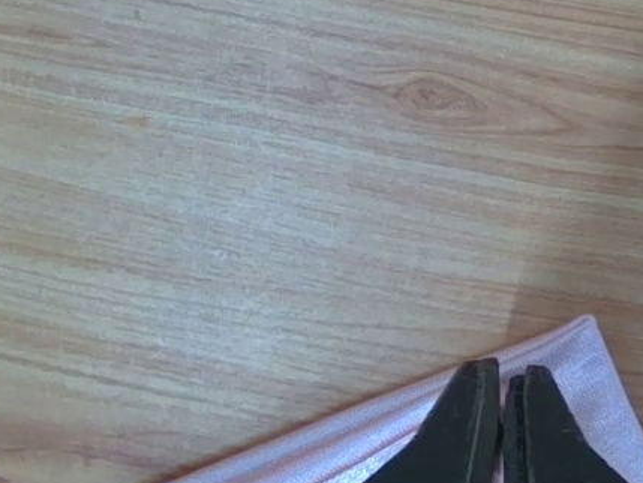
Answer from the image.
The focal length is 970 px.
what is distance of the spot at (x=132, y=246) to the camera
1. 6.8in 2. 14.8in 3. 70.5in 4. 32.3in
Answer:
1.
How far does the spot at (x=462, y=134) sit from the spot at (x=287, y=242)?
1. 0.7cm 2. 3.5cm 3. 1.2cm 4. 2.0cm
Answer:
2.
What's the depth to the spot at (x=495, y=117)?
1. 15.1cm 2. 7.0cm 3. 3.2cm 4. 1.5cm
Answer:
1.
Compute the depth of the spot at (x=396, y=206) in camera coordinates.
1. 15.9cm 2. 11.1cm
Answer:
1.
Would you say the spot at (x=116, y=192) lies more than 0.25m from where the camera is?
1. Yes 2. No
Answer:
2.
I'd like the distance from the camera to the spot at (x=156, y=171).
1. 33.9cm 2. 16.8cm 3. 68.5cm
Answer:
2.
